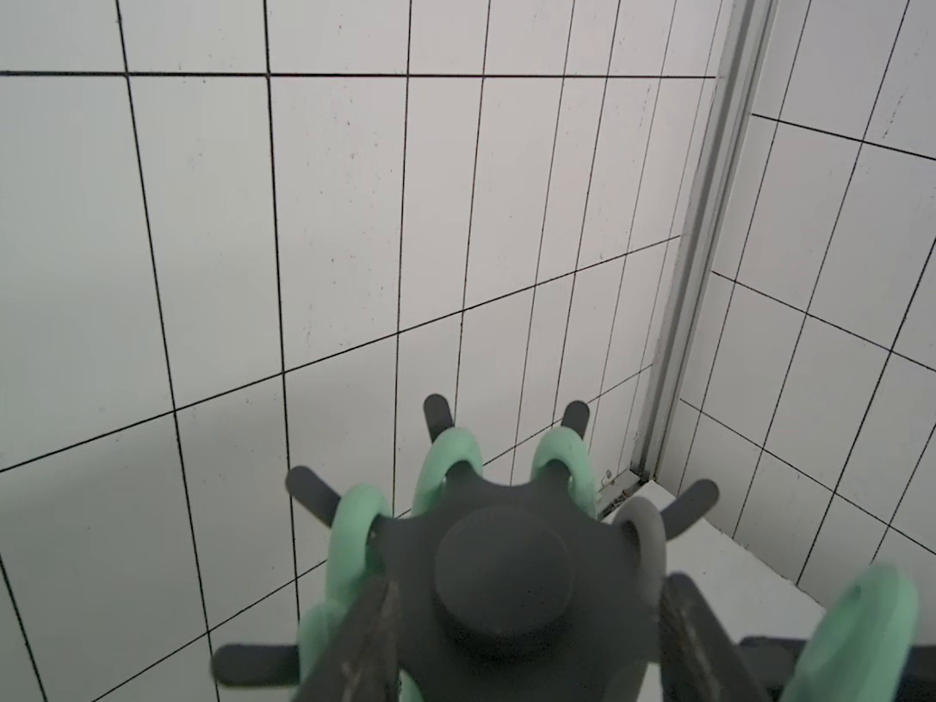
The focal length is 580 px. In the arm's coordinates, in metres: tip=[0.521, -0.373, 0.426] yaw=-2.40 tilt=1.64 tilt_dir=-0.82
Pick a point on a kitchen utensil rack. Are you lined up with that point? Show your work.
Kitchen utensil rack: at (507, 581)
Spot straight below the gripper: (525, 600)
Error right in the picture ≈ -0.003 m
Error up in the picture ≈ 0.003 m
Picture right, in the arm's axes = (cos(yaw), sin(yaw)) = (cos(-2.40), sin(-2.40)) = (-0.737, -0.675)
Picture up, in the arm's axes = (-sin(yaw), cos(yaw)) = (0.675, -0.737)
Move = error right × picture right + error up × picture up = -0.003 × (-0.737, -0.675) + 0.003 × (0.675, -0.737) = (0.004, 0.000) m
Target = tip + move = (0.521, -0.373) + (0.004, 0.000) = (0.525, -0.373) m
Distance to move = √(0.004² + 0.000²) = 0.004 m
Lined up (within 0.02 m)? 0.004 < 0.02, so yes
